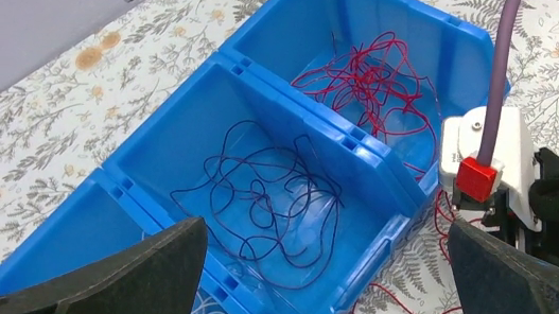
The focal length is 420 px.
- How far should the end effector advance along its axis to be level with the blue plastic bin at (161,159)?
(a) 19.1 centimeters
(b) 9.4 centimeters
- (a) 19.1 centimeters
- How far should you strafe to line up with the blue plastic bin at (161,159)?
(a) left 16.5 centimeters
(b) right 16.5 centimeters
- (a) left 16.5 centimeters
